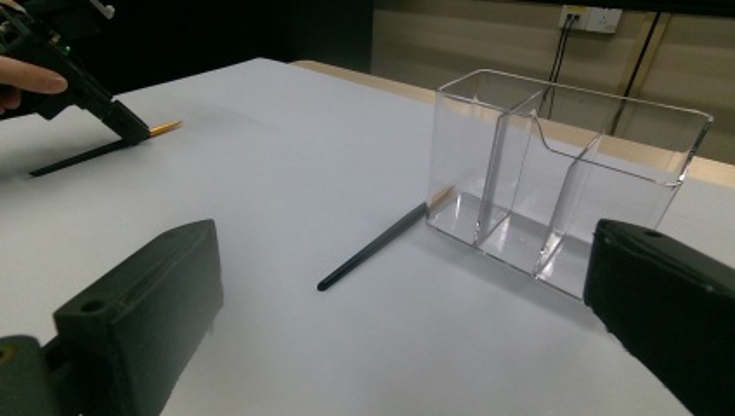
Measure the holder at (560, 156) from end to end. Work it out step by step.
Actual size ≈ 12.7 cm
Edges: (430, 163), (665, 209)
Apparent size = √((665 − 430)² + (209 − 163)²) = 239 px
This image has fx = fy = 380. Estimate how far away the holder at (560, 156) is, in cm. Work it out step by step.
Depth = focal length × actual size / apparent size = 380 × 12.7 / 239 = 20.2 cm
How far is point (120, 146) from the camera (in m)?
0.386
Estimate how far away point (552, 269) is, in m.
0.222
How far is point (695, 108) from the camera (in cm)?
117.4
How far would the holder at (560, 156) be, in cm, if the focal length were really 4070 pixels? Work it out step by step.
Depth = focal length × actual size / apparent size = 4070 × 12.7 / 239 = 216.3 cm
